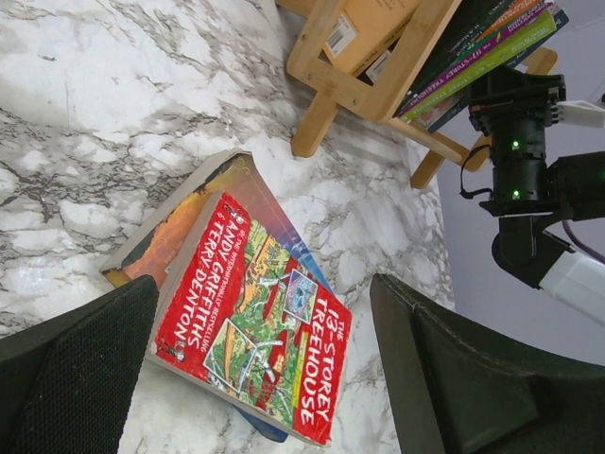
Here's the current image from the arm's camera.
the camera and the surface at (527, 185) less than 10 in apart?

nope

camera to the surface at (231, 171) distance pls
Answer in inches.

13.0 in

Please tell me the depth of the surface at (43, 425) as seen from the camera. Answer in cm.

7.4 cm

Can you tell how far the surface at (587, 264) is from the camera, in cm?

44.3 cm

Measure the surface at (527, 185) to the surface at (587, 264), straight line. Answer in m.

0.102 m

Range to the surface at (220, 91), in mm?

387 mm

